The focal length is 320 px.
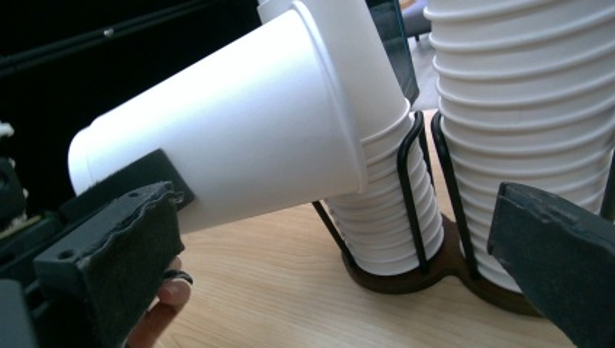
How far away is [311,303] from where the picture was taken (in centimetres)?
28.8

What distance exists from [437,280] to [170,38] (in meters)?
1.26

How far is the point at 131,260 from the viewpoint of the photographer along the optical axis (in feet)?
0.21

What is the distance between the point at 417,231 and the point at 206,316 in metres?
0.23

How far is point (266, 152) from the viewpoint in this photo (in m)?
0.11

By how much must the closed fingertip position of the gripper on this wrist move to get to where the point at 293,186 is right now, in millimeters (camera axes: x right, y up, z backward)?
(-14, 2, -9)

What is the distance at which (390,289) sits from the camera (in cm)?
25.9

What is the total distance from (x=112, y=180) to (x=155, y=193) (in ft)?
0.13

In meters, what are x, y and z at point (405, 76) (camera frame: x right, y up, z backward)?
(0.616, 0.608, -1.957)

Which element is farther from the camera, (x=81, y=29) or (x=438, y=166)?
(x=81, y=29)

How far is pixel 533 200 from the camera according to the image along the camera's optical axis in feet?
0.23

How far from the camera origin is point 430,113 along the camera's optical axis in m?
0.52

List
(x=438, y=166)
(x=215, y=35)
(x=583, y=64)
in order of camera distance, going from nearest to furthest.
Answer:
(x=583, y=64), (x=438, y=166), (x=215, y=35)

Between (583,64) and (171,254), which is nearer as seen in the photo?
(171,254)

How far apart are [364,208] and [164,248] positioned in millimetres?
173

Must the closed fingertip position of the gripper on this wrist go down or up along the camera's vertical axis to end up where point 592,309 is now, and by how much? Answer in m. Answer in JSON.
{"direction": "down", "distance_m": 0.019}

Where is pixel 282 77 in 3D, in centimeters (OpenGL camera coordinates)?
(-0.8, 3.3, -10.9)

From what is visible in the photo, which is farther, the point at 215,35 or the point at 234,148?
the point at 215,35

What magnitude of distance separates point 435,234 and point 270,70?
8.17 inches

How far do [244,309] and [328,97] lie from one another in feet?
0.89

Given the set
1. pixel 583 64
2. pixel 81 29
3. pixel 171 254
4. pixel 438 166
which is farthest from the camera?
pixel 81 29

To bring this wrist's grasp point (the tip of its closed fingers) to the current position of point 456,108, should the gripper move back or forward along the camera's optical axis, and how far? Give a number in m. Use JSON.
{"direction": "forward", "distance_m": 0.061}

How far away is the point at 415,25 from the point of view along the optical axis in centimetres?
295.8

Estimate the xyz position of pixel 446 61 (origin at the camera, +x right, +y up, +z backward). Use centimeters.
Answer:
(7.4, 5.9, -16.6)

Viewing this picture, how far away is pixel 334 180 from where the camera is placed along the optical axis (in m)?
0.12

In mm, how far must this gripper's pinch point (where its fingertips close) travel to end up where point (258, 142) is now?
31

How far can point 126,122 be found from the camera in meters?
0.12
